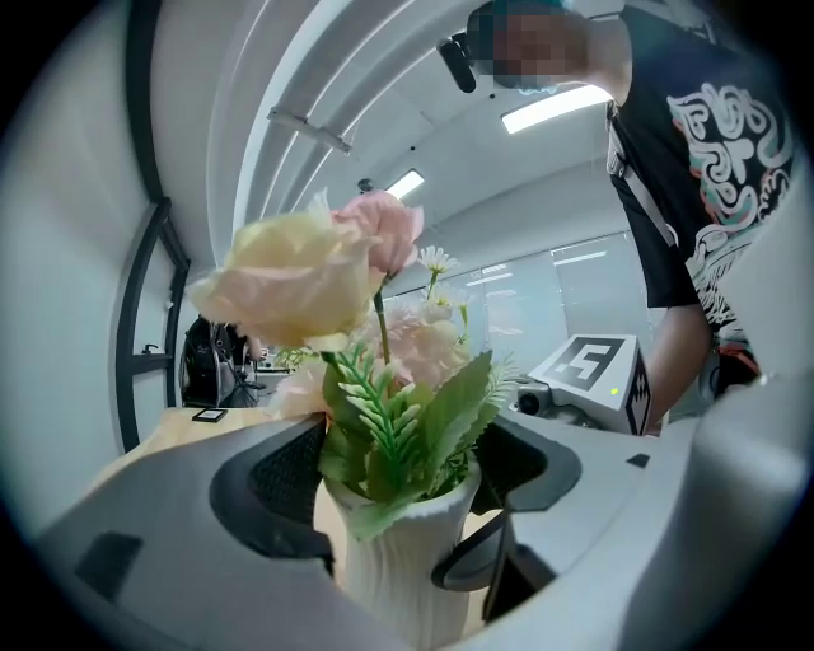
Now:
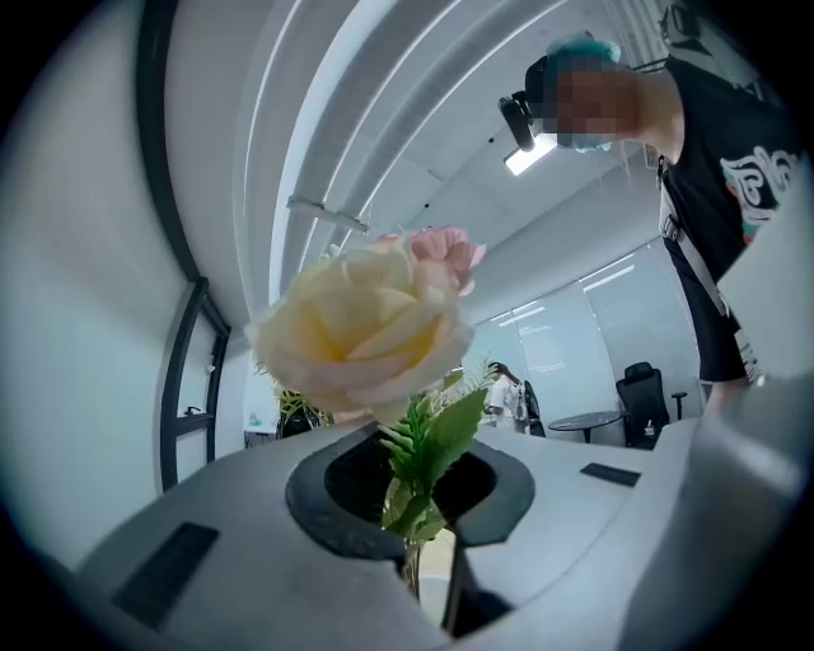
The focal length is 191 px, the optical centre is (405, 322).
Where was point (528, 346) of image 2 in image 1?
[492, 308]
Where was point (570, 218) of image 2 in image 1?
[555, 191]
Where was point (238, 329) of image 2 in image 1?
[197, 264]
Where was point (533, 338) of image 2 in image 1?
[498, 299]
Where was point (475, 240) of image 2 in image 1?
[456, 194]
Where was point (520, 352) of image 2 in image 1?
[484, 314]
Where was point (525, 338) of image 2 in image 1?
[490, 300]
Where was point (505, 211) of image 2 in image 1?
[492, 170]
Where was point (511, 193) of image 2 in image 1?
[503, 153]
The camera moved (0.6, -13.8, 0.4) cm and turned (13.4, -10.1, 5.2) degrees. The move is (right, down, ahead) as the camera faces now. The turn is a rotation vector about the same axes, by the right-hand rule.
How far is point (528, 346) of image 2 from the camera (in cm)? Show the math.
Same point in image 1: (492, 308)
Lens distortion: too large to triangulate
Depth by eye ≈ 267.0 cm
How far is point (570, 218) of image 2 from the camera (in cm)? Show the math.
Same point in image 1: (555, 191)
Lens distortion: too large to triangulate
Depth by eye ≈ 213.0 cm
